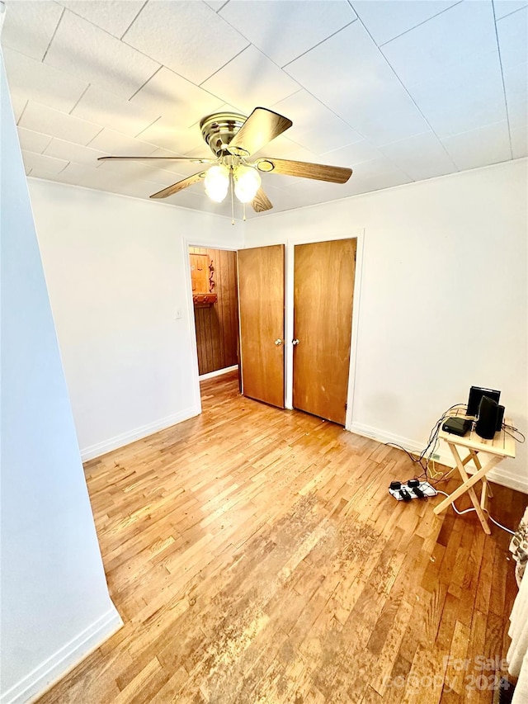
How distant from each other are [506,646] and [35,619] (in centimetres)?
199

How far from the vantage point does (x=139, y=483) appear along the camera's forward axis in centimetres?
225

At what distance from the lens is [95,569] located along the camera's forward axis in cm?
122

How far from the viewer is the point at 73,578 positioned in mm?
1155

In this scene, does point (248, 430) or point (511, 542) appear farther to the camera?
point (248, 430)

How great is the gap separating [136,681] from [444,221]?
10.6 feet

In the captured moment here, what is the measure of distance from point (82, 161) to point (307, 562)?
288cm

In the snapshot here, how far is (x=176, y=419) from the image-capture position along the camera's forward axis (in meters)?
3.20

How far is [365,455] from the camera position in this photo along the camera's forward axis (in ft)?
8.39

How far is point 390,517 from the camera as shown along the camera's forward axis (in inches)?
73.9

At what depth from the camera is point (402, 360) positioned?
253cm

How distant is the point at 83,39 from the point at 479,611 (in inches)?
114

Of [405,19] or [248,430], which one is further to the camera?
[248,430]

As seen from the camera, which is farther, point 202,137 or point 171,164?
point 171,164

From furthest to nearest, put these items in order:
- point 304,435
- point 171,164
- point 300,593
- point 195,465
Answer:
point 304,435 > point 195,465 > point 171,164 > point 300,593

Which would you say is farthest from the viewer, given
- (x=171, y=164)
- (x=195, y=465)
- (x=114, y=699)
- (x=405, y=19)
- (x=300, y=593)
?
(x=195, y=465)

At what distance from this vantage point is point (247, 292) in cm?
355

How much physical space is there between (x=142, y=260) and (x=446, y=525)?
3.30m

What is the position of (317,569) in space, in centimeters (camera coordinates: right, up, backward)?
(30, -124, -155)

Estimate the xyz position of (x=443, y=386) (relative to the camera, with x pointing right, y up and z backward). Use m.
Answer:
(1.54, -0.30, -2.34)

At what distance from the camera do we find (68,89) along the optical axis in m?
1.14

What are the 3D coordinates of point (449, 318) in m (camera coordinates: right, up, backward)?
(1.52, 0.27, -2.23)

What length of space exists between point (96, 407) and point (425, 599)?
110 inches
